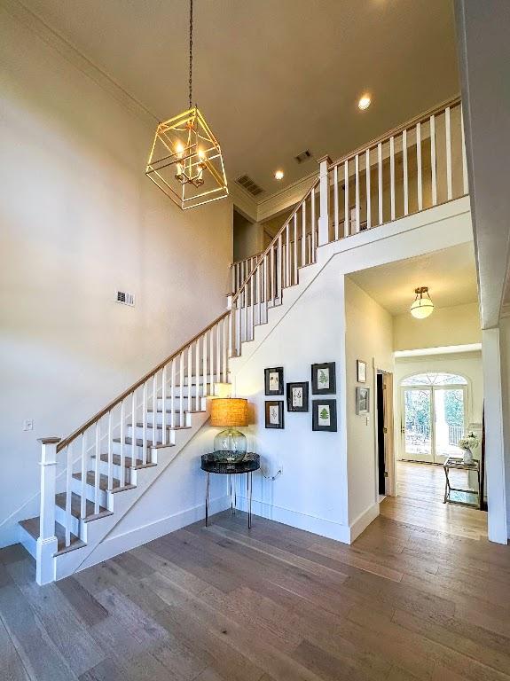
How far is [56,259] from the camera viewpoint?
4.03 metres

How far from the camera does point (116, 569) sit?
3.00 m

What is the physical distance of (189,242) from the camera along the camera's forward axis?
5996 millimetres

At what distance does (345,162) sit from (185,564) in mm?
4734

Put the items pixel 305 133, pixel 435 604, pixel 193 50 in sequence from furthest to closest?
1. pixel 305 133
2. pixel 193 50
3. pixel 435 604

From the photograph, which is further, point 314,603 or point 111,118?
point 111,118

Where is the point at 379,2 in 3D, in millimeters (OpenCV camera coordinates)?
(1521, -4145, 4000)

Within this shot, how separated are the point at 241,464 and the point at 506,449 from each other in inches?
123

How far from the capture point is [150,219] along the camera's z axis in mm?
5277

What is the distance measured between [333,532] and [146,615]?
6.77 feet

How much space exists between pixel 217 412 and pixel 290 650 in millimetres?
2313

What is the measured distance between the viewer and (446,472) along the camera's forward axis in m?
5.13

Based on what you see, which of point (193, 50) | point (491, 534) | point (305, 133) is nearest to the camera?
point (491, 534)

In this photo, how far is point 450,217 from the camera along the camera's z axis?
317 cm

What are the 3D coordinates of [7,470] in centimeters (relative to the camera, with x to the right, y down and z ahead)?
(-263, 138, 348)

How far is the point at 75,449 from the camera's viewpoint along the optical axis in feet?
13.0

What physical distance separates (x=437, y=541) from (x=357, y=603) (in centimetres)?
164

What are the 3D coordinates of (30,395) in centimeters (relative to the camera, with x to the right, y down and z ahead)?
(-254, 62, 370)

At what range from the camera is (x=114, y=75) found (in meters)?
4.77

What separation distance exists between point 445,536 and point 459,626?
5.35 ft

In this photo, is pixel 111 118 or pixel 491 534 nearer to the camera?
pixel 491 534

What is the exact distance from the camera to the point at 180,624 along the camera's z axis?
231 centimetres

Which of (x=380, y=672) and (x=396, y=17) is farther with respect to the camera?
(x=396, y=17)
